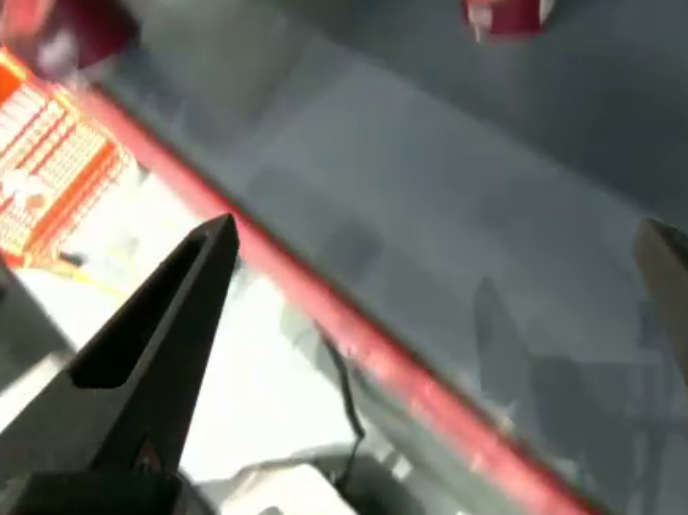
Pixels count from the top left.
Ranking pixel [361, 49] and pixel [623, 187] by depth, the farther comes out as pixel [361, 49].
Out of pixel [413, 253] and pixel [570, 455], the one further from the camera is pixel [413, 253].
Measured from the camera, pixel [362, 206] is 336 millimetres away.
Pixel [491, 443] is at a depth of 267 millimetres.
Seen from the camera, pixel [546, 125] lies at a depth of 316 millimetres.
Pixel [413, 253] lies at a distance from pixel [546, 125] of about 119 millimetres.
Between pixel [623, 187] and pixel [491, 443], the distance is 166 millimetres.
